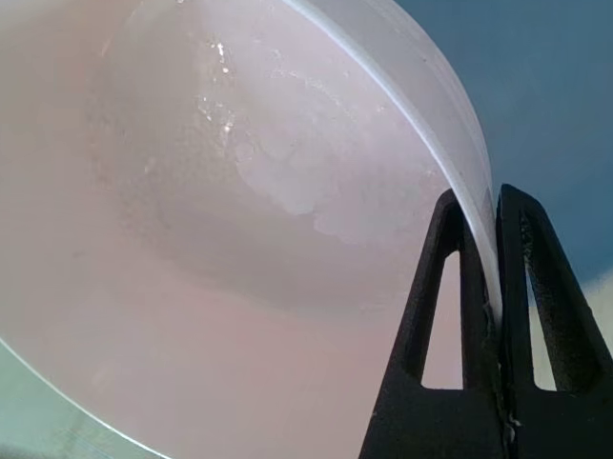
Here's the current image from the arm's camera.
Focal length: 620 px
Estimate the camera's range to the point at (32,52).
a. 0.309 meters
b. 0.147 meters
b
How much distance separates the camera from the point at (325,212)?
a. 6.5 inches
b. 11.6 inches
a
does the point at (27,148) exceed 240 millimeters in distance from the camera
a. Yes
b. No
b
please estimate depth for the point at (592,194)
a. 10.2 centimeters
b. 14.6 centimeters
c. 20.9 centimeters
c
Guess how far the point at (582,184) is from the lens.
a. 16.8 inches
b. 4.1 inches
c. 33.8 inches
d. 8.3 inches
d
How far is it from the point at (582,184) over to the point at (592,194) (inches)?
0.2 inches
